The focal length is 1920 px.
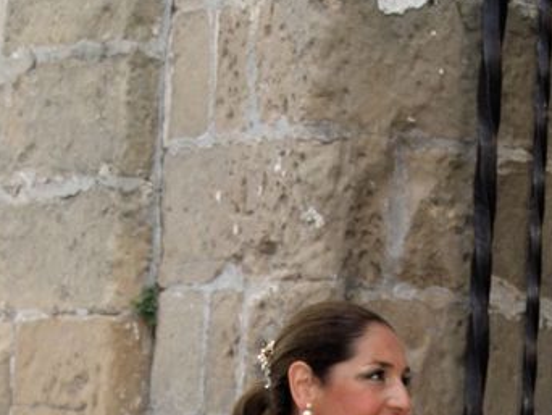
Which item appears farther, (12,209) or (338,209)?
(12,209)

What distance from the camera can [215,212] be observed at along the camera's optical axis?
4.03 meters

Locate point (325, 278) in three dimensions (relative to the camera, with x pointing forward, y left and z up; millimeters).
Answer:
(3783, -97, -140)

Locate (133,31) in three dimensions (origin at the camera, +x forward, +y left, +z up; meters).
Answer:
(4.27, 0.32, 0.39)

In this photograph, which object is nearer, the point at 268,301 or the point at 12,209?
the point at 268,301

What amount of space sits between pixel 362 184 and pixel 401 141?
0.43 feet

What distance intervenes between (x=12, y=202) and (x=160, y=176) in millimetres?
527

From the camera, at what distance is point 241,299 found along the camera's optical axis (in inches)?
155

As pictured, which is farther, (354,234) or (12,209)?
(12,209)

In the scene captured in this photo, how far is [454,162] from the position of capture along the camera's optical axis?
3.91 meters

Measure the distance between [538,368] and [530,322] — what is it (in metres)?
0.29

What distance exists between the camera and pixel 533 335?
380 centimetres

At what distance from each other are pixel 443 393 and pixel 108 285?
0.83 m

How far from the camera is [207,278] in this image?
159 inches

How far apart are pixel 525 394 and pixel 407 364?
0.26m

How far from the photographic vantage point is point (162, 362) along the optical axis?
165 inches

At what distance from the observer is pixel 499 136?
397 cm

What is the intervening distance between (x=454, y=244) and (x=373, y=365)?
491 mm

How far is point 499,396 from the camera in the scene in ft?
13.0

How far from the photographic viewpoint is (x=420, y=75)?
3.89 m

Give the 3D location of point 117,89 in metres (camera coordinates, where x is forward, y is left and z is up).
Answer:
(4.27, 0.35, 0.26)
